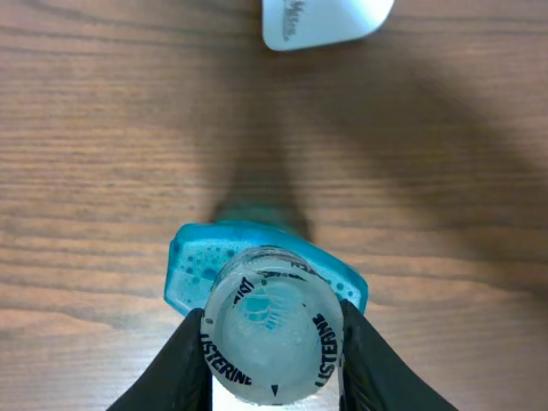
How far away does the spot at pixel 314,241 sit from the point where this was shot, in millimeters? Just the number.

252

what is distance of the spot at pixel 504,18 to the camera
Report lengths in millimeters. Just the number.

286

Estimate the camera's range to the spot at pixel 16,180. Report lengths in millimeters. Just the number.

237

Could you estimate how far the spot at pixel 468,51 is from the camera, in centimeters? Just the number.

28.0

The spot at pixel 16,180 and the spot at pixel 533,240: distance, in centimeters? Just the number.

35.9

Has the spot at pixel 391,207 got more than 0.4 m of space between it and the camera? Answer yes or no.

no

